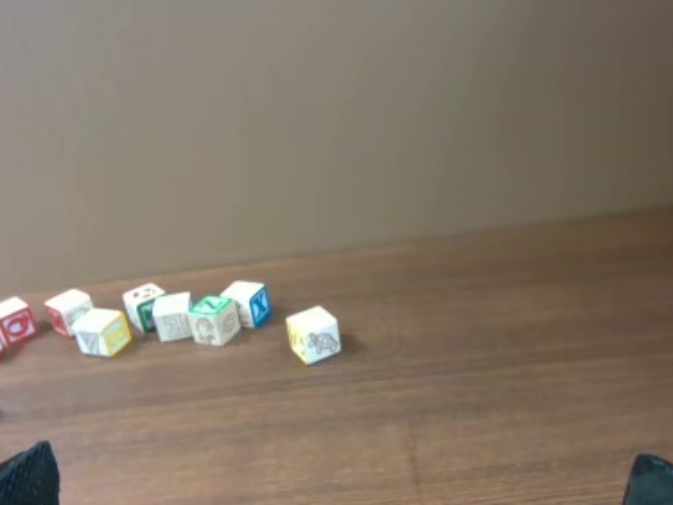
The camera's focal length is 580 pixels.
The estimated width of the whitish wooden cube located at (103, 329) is 0.045 m.
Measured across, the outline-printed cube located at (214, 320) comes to 0.040 m.
